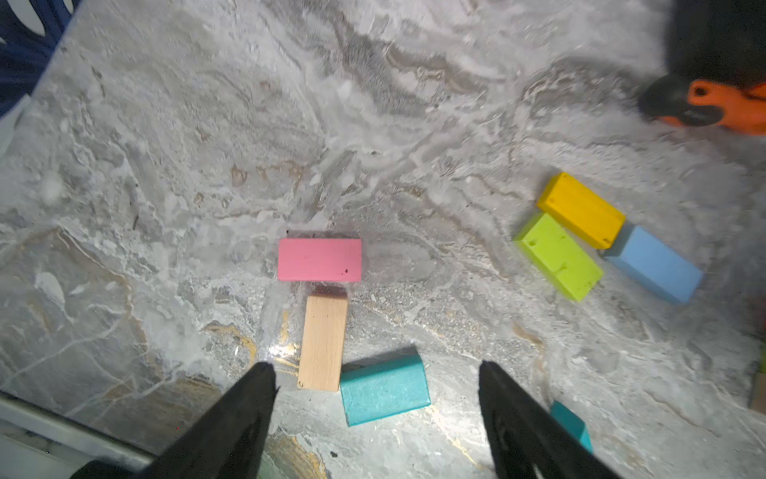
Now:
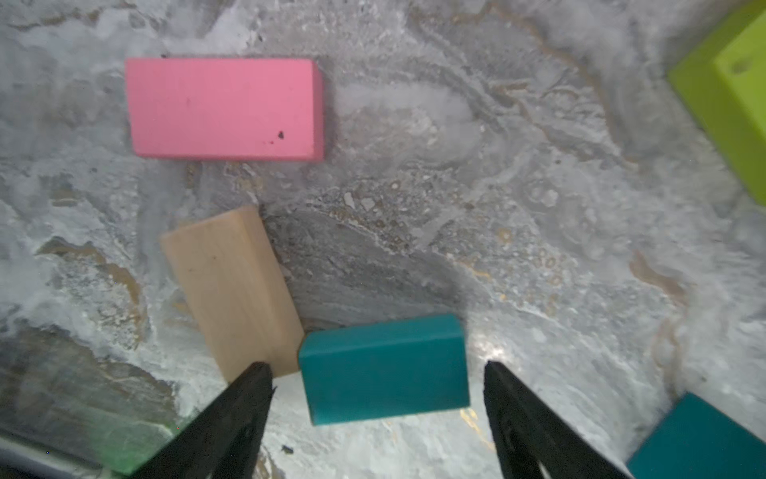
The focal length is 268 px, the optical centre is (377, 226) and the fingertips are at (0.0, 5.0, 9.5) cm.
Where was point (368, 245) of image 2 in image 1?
[382, 321]
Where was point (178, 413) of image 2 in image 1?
[267, 431]
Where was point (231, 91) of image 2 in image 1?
[324, 251]
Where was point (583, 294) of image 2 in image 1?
[492, 345]
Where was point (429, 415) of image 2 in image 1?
[417, 422]
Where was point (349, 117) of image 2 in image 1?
[373, 258]
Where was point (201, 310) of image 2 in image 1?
[309, 348]
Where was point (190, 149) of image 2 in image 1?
[303, 277]
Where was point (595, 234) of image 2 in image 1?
[494, 313]
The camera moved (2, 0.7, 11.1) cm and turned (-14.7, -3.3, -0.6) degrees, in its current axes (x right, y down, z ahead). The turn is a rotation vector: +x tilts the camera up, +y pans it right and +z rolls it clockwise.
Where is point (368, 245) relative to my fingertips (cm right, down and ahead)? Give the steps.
Same point in image 1: (382, 321)
Lens distortion: small, but non-square pixels can throw off triangulation
Depth ≈ 10.6 cm
Right of the camera = (x - centre x) · depth / focal length = (368 - 377) · 10.6 / 268 = -0.4 cm
Down from the camera = (y - centre y) · depth / focal length = (245 - 226) · 10.6 / 268 = 0.8 cm
Offset = (right, down, depth) - fingertips = (-0.4, 0.8, 10.6) - (0.0, 5.0, 9.5) = (-0.4, -4.2, 1.1) cm
Would the fingertips close on that exact spot? no
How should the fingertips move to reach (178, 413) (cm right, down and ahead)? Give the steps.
Same point in image 1: (267, 431)
Lens distortion: small
With the camera's turn undone = (267, 431) rotated by (14.7, 3.3, 0.6) degrees = (297, 335)
Shift in x = 297 - 178 = 119 px
Pixels from centre = 297 - 377 = -80 px
Depth = (focal length · move right - pixels from centre · move ahead) / shift = (268 · 2 - (-80) · 11.1) / 119 = (536 - (-888)) / 119 = 1424 / 119 = 12.0 cm
Right of the camera ≈ -8.9 cm
Down from the camera ≈ 7.9 cm
Offset = (right, down, depth) - fingertips = (-8.9, 7.9, 12.0) - (0.0, 5.0, 9.5) = (-8.9, 2.9, 2.5) cm
Would the fingertips close on that exact spot? no
